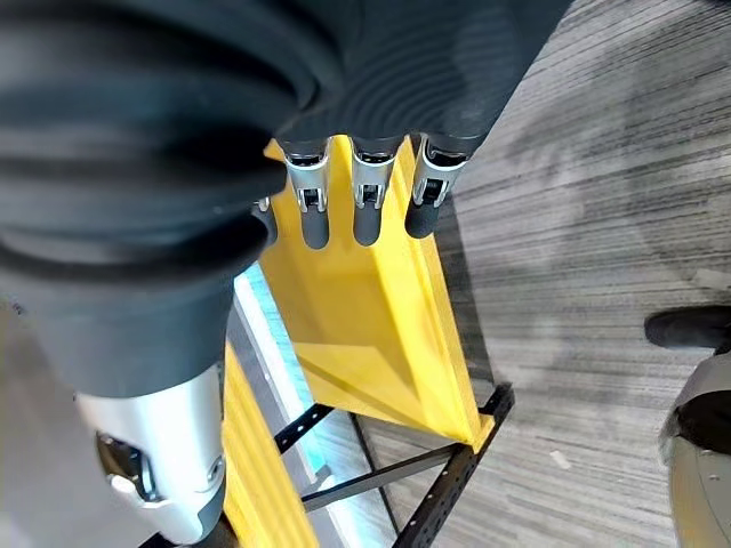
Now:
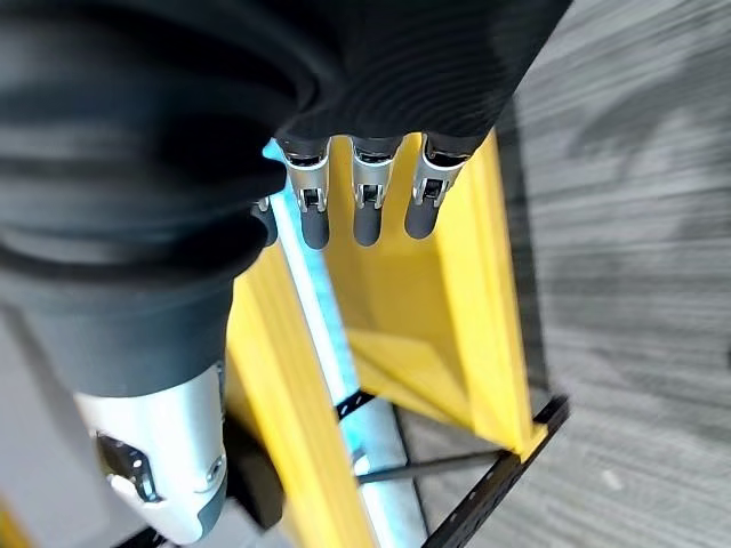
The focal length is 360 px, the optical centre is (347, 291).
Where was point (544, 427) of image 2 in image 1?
[491, 417]
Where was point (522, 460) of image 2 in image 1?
[475, 451]
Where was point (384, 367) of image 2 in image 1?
[336, 377]
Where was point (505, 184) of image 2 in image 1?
hidden
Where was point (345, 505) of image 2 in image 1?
[291, 526]
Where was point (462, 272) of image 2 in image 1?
[397, 273]
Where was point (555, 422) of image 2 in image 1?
[502, 410]
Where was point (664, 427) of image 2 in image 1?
[598, 402]
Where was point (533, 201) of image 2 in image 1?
[458, 201]
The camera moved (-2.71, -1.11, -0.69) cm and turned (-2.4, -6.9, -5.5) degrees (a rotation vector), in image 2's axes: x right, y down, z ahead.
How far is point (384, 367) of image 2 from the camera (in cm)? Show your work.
Same point in image 1: (336, 377)
Lens distortion: small
With the camera's turn undone = (336, 377) rotated by (2.4, 6.9, 5.5) degrees = (372, 362)
Shift in x = 372 - 384 = -12 px
Pixels from centre = 372 - 347 = 25 px
Depth = (focal length * move right - pixels from centre * move ahead) / shift = (360 * (-2.71) - 25 * (-0.69)) / (-12) = (-975.6 - (-17.25)) / (-12) = -958.35 / (-12) = 79.9 cm
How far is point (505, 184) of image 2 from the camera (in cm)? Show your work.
Same point in image 1: hidden, so can't triangulate
Depth: about 63.1 cm
